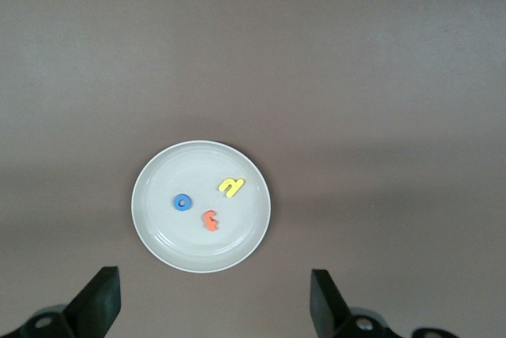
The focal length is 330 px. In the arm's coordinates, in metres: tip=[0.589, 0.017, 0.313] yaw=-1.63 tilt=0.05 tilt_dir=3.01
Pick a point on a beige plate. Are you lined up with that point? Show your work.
Beige plate: pixel (159, 227)
Where the gripper would land: (230, 164)
Error right in the picture ≈ -0.110 m
Error up in the picture ≈ -0.095 m
Picture right, in the arm's axes = (cos(yaw), sin(yaw)) = (cos(-1.63), sin(-1.63)) = (-0.059, -0.998)
Picture up, in the arm's axes = (-sin(yaw), cos(yaw)) = (0.998, -0.059)
Move = error right × picture right + error up × picture up = -0.110 × (-0.059, -0.998) + (-0.095) × (0.998, -0.059) = (-0.088, 0.115) m
Target = tip + move = (0.589, 0.017) + (-0.088, 0.115) = (0.501, 0.132) m
Distance to move = √((-0.088)² + 0.115²) = 0.145 m
Lined up (within 0.02 m)? 0.145 ≥ 0.02, so no
